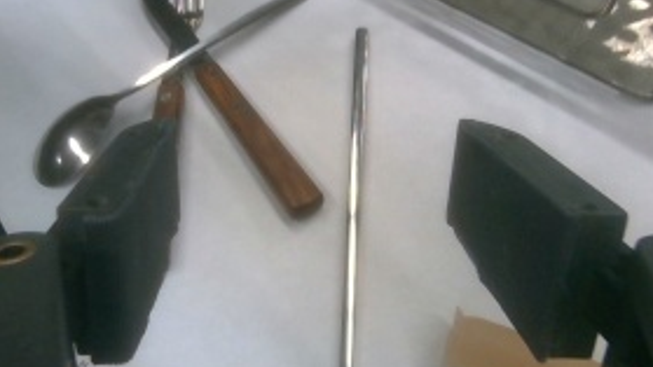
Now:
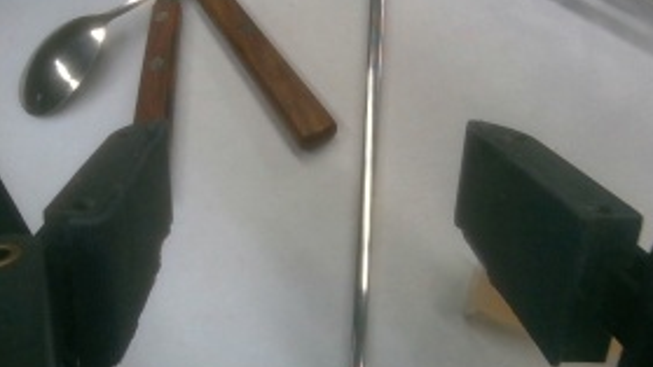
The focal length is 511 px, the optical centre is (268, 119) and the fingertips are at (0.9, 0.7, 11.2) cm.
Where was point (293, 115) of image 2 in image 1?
[284, 188]
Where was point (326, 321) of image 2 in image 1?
out of view
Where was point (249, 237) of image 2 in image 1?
[243, 300]
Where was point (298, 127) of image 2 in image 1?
[288, 198]
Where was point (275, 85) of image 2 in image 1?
[268, 160]
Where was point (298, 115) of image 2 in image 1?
[288, 187]
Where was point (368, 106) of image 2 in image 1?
[352, 178]
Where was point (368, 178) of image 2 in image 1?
[352, 245]
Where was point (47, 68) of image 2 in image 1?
[61, 143]
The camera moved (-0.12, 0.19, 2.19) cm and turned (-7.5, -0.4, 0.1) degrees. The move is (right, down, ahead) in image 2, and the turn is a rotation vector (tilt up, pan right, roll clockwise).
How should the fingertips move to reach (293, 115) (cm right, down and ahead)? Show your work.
Match in image 1: (284, 188)
Lens distortion: small
Without the rotation = (284, 188) rotated by (7.5, 0.4, -0.1) degrees = (287, 121)
Disparity in x = 287 − 293 = -6 px, too small to triangulate
Depth ≈ 18.9 cm
Right of the camera = (x − centre x) × depth ÷ focal length = (293 − 268) × 18.9 ÷ 511 = 0.9 cm
Down from the camera = (y − centre y) × depth ÷ focal length = (115 − 119) × 18.9 ÷ 511 = -0.1 cm
From the fingertips = (right, down, depth) − fingertips = (0.9, -0.1, 18.9) − (0.9, 0.7, 11.2) = (0.0, -0.8, 7.7) cm
Would the fingertips close on that exact spot? no
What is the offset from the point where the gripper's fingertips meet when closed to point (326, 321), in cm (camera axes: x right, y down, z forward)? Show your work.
Match in image 1: out of view, so can't triangulate
Depth ≈ 16.1 cm
Right of the camera = (x − centre x) × depth ÷ focal length = (326 − 268) × 16.1 ÷ 511 = 1.8 cm
Down from the camera = (y − centre y) × depth ÷ focal length = (321 − 119) × 16.1 ÷ 511 = 6.4 cm
From the fingertips = (right, down, depth) − fingertips = (1.8, 6.4, 16.1) − (0.9, 0.7, 11.2) = (0.9, 5.7, 4.9) cm
Would the fingertips close on that exact spot? no
